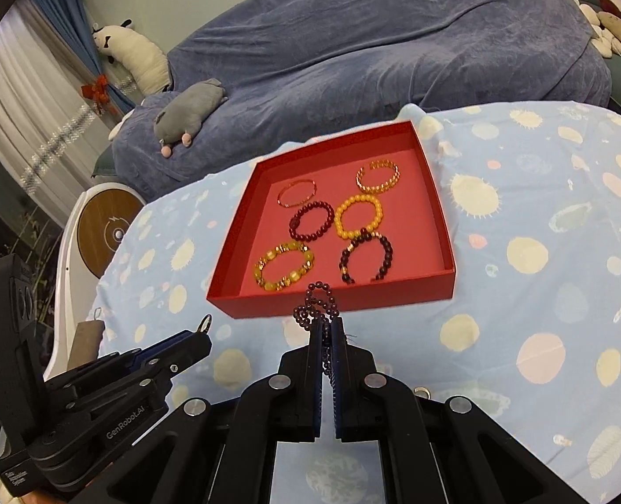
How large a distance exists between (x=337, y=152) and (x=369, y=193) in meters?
0.09

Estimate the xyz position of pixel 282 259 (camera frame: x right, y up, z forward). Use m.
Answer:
(-0.034, -0.009, 0.329)

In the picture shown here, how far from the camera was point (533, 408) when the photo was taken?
5.13 inches

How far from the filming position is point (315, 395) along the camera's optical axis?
75mm

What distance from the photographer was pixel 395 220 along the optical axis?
0.966 feet

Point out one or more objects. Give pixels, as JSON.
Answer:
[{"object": "bead strand", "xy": [317, 306]}]

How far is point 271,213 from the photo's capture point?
393mm

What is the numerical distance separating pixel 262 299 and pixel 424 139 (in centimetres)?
30.9

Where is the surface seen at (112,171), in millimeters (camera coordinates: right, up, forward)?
(-1053, 430, 1120)

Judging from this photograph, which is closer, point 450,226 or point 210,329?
point 450,226

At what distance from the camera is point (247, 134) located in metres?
0.93

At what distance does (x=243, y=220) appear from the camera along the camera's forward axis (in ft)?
1.17

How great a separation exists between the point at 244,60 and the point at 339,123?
77.1 cm

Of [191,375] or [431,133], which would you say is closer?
[191,375]

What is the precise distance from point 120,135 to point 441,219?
1493 mm

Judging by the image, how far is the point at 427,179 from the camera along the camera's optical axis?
0.28 m

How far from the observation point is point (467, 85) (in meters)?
0.64

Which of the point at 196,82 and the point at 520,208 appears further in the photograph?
the point at 196,82
